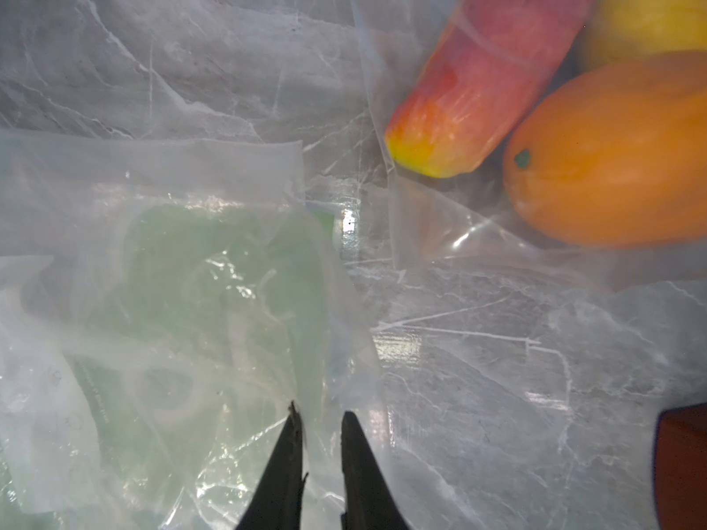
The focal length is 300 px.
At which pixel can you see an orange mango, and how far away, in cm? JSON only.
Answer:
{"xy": [632, 151], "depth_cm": 11.8}

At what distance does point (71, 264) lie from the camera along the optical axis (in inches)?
5.79

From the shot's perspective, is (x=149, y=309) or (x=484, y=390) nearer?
(x=149, y=309)

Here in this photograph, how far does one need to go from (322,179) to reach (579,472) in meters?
0.235

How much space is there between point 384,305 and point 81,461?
191mm

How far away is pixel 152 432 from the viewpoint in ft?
0.524

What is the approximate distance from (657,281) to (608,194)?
123mm

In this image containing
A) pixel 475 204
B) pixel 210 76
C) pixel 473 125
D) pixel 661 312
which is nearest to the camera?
pixel 473 125

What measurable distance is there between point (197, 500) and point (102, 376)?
3.38 inches

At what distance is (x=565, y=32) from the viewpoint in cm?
13.7

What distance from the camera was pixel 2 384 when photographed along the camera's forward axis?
14.5cm

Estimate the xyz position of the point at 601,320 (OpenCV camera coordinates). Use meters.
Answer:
(0.151, 0.032, 0.201)

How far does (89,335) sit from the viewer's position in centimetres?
15.0

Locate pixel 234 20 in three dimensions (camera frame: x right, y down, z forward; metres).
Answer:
(-0.066, -0.125, 0.154)

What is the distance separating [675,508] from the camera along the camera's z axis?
207 millimetres

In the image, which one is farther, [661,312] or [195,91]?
[661,312]

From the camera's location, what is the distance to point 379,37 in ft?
0.548

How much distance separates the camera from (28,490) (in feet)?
0.493
